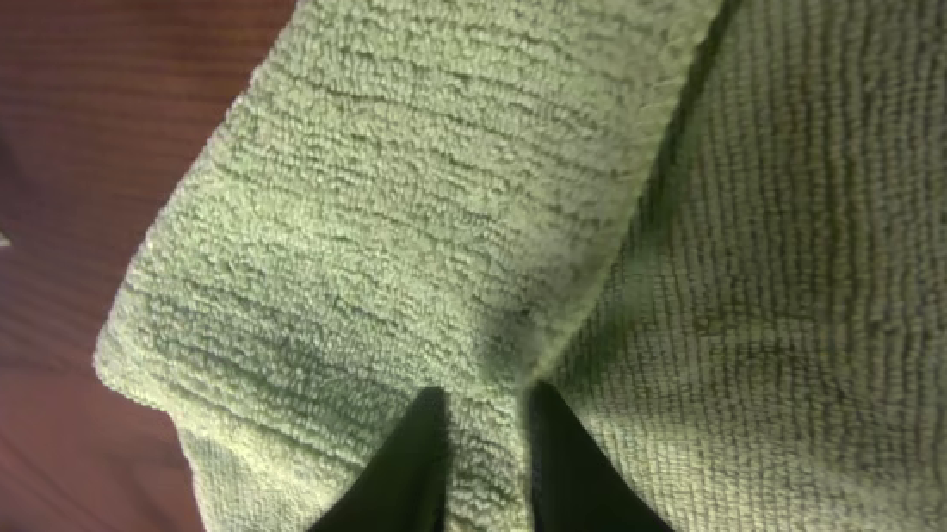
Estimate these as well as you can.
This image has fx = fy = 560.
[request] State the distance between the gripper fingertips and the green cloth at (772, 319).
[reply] about 4.9 cm
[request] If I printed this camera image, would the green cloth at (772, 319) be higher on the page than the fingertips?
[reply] yes
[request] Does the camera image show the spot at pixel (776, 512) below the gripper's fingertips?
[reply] yes
